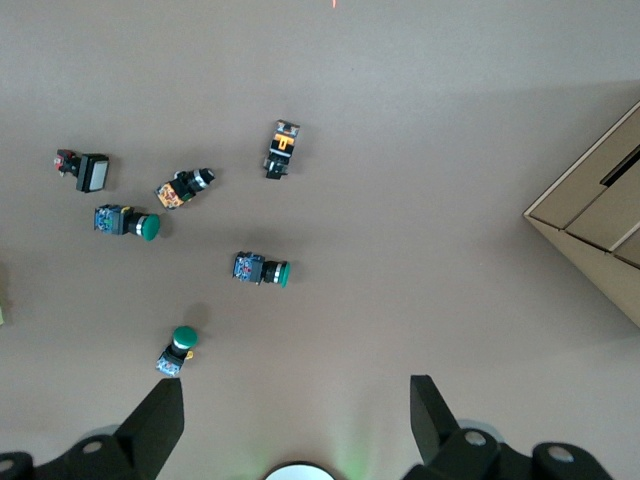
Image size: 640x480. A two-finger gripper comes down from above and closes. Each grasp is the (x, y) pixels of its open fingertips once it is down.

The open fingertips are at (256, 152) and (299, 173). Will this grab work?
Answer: Yes

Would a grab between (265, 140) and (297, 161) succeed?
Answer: Yes

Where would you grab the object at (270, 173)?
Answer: [[263, 145], [299, 156]]

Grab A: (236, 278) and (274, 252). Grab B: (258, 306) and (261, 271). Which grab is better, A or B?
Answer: A

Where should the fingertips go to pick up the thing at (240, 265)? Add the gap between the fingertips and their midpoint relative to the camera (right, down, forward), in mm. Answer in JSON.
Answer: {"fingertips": [[232, 260], [292, 272]], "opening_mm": 89, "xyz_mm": [-88, 36, 572]}

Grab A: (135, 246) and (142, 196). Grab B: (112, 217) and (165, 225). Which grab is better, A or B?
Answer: A

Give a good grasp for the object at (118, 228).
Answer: [[129, 237], [132, 199]]

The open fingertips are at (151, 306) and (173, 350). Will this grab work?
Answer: No

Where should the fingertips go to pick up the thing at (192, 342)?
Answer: [[163, 339], [198, 356]]

